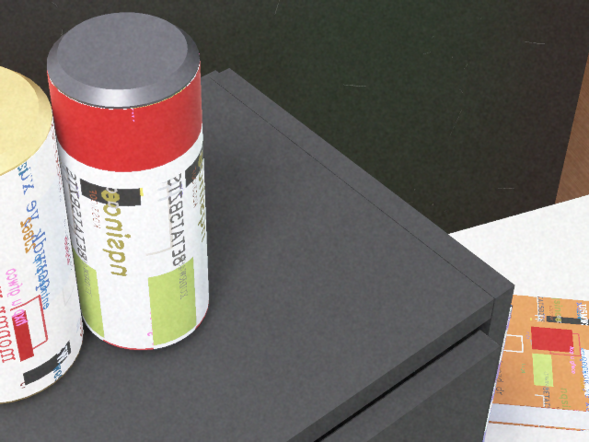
Judging by eye, the can at [132, 176] is 444 millimeters from the camera.
The camera sees the surface at [583, 294] at a depth of 1162 millimeters.
Looking through the camera, the surface at [465, 234] is about 1216 millimeters away.
The surface at [441, 294] sits 541 millimeters from the camera.
Seen from the camera, of the surface at [379, 186] and the surface at [575, 391] the further one is the surface at [575, 391].
The depth of the surface at [231, 331] is 524 millimeters.
Going straight from the surface at [379, 186] to the can at [132, 176] covers 174 millimeters.
